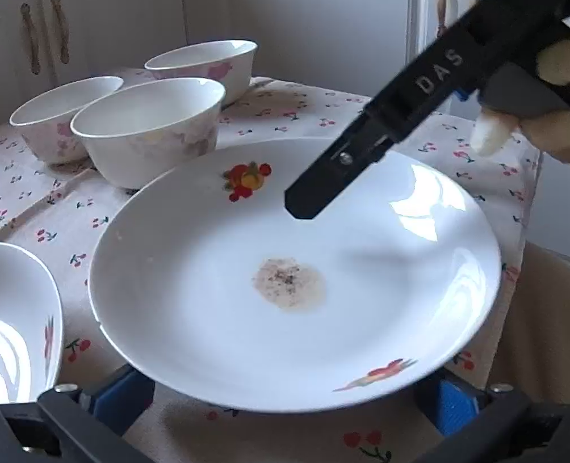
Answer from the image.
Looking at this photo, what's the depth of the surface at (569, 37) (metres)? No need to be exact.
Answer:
0.16 m.
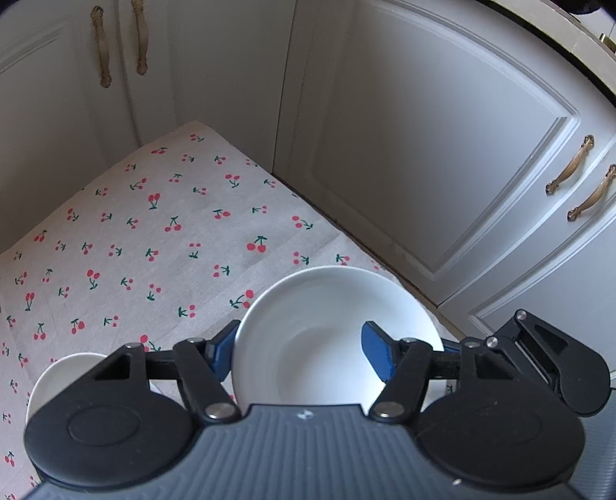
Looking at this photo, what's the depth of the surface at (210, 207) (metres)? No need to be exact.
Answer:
0.23 m.
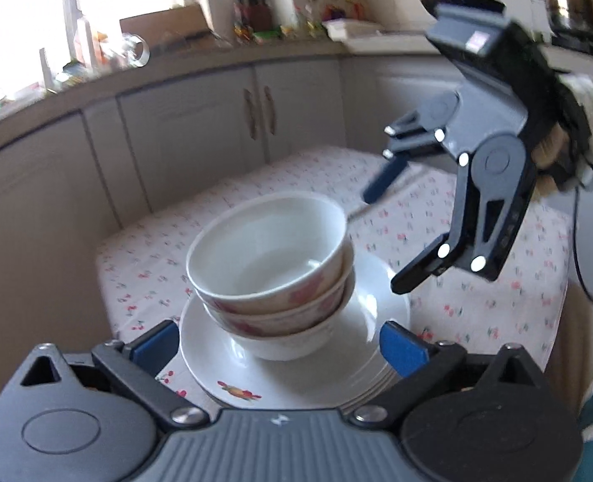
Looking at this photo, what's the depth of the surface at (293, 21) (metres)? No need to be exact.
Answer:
1.03 m.
